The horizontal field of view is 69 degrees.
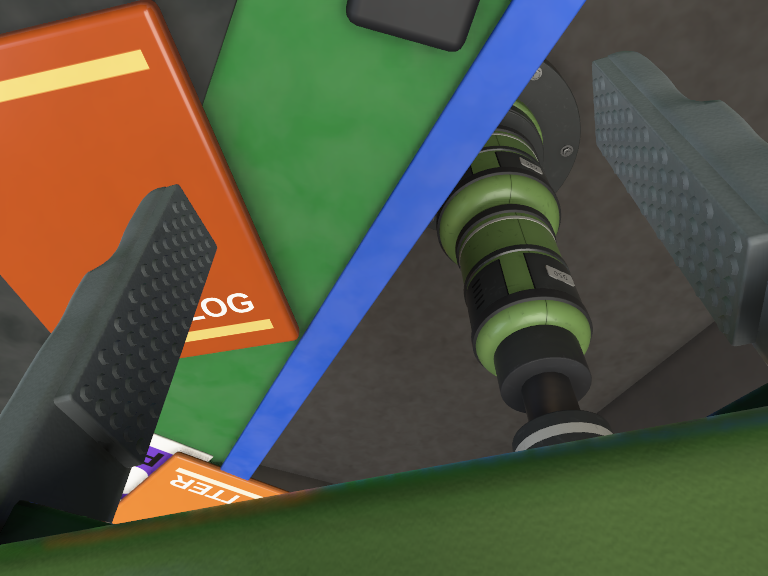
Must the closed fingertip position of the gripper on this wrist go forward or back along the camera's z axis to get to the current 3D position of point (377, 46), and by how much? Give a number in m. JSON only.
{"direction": "forward", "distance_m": 0.186}

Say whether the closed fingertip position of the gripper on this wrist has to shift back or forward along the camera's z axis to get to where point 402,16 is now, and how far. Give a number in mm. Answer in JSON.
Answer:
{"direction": "forward", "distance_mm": 161}

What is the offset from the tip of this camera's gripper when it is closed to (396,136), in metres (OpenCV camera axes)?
(0.008, -0.068, 0.224)

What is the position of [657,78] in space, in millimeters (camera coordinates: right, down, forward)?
(55, -42, 112)

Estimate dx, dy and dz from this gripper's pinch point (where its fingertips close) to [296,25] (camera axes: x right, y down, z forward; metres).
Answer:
(-0.050, -0.119, 0.178)

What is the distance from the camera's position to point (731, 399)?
4.694 feet

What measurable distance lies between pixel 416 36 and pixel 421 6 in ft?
0.052

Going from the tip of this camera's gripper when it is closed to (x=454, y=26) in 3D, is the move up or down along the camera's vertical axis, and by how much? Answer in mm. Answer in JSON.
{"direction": "up", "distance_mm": 112}

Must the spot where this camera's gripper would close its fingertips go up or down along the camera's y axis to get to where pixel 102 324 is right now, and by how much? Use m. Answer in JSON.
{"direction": "down", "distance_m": 0.038}

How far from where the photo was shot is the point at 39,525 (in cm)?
7.8

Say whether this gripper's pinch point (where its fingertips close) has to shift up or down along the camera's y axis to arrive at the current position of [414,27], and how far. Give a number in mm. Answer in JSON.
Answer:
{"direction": "up", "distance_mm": 112}

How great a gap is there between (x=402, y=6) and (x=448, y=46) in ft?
0.111

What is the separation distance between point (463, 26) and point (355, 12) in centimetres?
6.0

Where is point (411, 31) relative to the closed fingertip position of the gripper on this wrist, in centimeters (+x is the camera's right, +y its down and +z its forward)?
(1.5, -11.0, 16.6)

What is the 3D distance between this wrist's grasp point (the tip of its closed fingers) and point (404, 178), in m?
0.240

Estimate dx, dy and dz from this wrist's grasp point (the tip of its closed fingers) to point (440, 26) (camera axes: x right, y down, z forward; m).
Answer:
(0.031, -0.112, 0.164)

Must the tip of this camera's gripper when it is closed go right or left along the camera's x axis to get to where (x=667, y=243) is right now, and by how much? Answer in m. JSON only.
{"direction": "right", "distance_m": 0.054}

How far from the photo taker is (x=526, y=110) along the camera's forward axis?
1069 millimetres

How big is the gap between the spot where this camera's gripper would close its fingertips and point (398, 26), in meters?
0.199

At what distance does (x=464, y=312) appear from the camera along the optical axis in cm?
151.7
